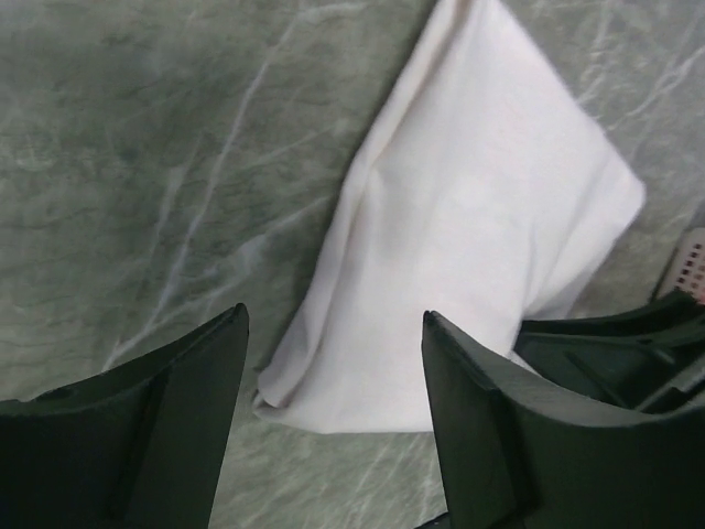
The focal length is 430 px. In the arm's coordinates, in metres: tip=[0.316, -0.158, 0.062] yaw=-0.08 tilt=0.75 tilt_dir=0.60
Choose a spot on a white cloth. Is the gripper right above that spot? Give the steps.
White cloth: pixel (488, 197)
Spot straight below the gripper: (265, 263)
Offset right in the image ≈ 0.124 m
Offset up in the image ≈ 0.015 m
Image right, in the arm's axes = (cos(yaw), sin(yaw)) = (cos(-0.08), sin(-0.08)) = (0.997, -0.080)
Image up, in the arm's axes = (-sin(yaw), cos(yaw)) = (0.080, 0.997)
Move = offset right × image right + offset up × image up = 0.124 × (0.997, -0.080) + 0.015 × (0.080, 0.997) = (0.125, 0.005) m
Goal = tip + move = (0.316, -0.158) + (0.125, 0.005) = (0.441, -0.153) m
Length of the move = √(0.125² + 0.005²) = 0.125 m
Lined up (within 0.02 m)? 0.125 ≥ 0.02, so no
